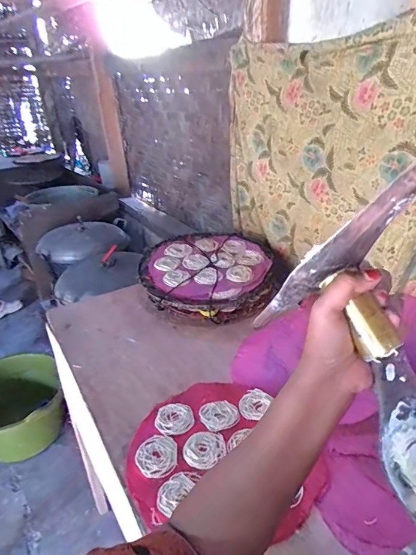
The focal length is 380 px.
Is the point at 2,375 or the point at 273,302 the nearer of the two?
the point at 273,302

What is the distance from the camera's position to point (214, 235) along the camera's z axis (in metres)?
1.360

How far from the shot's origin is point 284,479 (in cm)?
34.7

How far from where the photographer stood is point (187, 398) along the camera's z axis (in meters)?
0.842

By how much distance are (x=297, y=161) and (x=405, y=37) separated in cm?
39.8

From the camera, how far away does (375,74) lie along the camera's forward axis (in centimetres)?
83.6

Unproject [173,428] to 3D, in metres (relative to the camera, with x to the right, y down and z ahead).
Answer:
(-0.070, 0.305, 0.777)

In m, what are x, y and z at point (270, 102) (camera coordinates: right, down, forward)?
(0.186, -0.523, 1.148)

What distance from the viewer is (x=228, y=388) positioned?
2.867 ft

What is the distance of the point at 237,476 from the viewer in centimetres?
35.9

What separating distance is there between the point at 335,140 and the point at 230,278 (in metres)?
0.462

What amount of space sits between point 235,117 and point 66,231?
1380 mm

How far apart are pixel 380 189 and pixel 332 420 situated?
719 millimetres

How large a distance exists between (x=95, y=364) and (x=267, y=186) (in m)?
0.770

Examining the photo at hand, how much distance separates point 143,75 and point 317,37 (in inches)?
49.80

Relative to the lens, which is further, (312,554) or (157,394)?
(157,394)

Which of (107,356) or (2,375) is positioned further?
(2,375)

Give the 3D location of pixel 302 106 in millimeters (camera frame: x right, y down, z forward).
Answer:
(251, -455, 1020)

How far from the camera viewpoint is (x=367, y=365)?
331 millimetres

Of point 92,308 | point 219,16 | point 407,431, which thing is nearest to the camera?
point 407,431

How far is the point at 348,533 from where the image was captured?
59.6cm

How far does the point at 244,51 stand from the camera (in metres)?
1.147

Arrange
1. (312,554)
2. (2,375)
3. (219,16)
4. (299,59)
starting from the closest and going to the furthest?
(312,554), (299,59), (219,16), (2,375)
